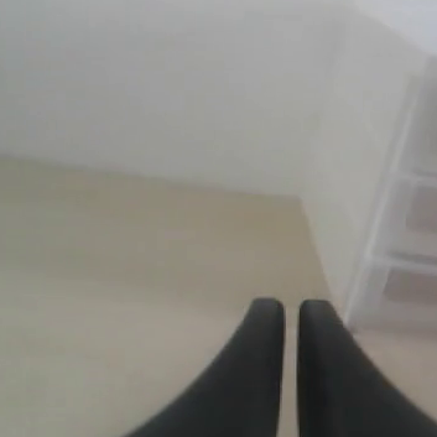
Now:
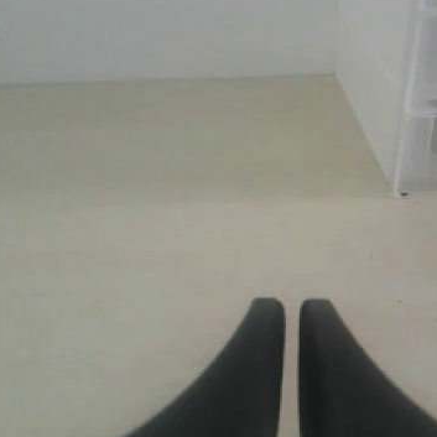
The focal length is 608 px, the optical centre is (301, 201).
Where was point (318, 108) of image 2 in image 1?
[283, 231]
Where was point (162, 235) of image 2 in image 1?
[109, 334]
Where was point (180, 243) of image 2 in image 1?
[125, 345]
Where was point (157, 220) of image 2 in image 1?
[107, 317]
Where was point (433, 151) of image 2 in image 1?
[384, 298]
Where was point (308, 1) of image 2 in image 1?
[292, 133]
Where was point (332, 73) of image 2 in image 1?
[301, 200]
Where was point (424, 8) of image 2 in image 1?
[396, 171]
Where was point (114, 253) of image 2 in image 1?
[57, 344]
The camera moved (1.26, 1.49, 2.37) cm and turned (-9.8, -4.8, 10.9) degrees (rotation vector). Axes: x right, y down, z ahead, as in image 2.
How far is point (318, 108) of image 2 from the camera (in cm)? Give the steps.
In image 1: (283, 231)
Lens distortion: small
With the camera's turn undone = (283, 231) rotated by (9.8, 4.8, -10.9) degrees = (330, 125)
Disparity in y = 125 - 108 = 17 px
Pixels from centre = 125 - 201 = -76 px
Depth = (focal length * move down - pixels from centre * move ahead) / disparity = (608 * 1.49 - (-76) * 2.37) / 17 = (905.92 - (-180.12)) / 17 = 1086.04 / 17 = 63.9 cm
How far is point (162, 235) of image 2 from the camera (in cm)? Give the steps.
In image 1: (109, 334)
Lens distortion: small
With the camera's turn undone = (109, 334) rotated by (9.8, 4.8, -10.9) degrees = (185, 254)
Disparity in x = 185 - 162 = 23 px
Pixels from centre = 185 - 301 = -116 px
Depth = (focal length * move right - pixels from centre * move ahead) / disparity = (608 * 1.26 - (-116) * 2.37) / 23 = (766.08 - (-274.92)) / 23 = 1041 / 23 = 45.3 cm
